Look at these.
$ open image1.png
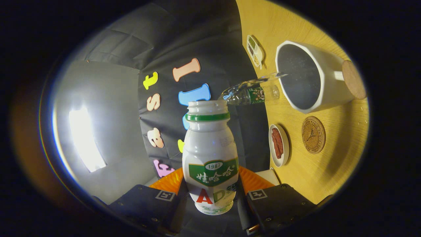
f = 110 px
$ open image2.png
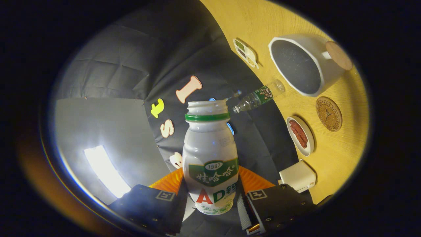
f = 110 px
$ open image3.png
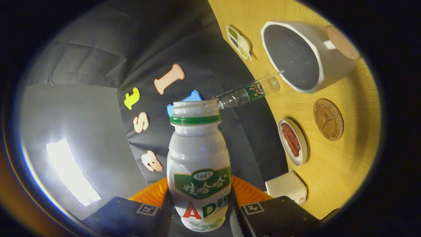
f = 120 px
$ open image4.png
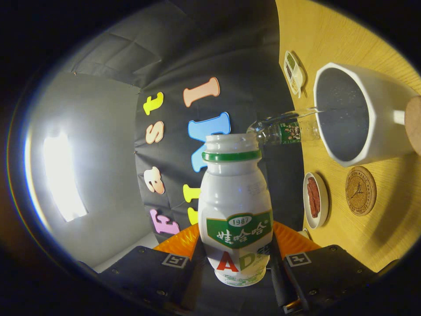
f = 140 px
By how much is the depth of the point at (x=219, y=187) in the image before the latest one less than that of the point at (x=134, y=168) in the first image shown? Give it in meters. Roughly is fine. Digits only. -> 0.93
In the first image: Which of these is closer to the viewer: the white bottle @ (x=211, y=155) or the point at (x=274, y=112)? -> white bottle @ (x=211, y=155)
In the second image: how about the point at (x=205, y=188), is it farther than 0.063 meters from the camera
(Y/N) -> Y
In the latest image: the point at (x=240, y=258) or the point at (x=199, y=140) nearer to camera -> point at (x=240, y=258)
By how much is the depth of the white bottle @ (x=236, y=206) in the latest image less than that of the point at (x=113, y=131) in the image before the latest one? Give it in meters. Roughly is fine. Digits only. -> 0.97
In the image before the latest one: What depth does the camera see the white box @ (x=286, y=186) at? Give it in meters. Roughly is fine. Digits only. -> 0.32
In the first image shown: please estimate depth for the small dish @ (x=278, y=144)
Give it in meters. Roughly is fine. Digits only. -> 0.32
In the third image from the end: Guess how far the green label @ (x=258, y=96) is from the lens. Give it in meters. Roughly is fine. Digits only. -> 0.31
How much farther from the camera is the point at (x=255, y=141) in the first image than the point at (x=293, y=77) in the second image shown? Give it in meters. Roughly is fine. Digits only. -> 0.55
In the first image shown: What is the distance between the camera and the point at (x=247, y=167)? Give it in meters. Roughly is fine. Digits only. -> 0.67
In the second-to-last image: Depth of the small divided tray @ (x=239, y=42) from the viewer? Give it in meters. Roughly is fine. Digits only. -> 0.34
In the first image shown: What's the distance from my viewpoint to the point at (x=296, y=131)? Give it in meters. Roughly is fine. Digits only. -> 0.21
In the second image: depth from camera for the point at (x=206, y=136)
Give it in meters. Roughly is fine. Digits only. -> 0.09
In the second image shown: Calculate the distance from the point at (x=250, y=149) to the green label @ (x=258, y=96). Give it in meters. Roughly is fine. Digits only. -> 0.48
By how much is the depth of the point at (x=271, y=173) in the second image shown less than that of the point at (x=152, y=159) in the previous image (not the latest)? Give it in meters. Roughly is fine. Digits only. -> 0.35
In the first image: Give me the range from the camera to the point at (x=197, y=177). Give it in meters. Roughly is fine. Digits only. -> 0.09
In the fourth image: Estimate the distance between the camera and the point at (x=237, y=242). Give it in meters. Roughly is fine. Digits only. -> 0.08
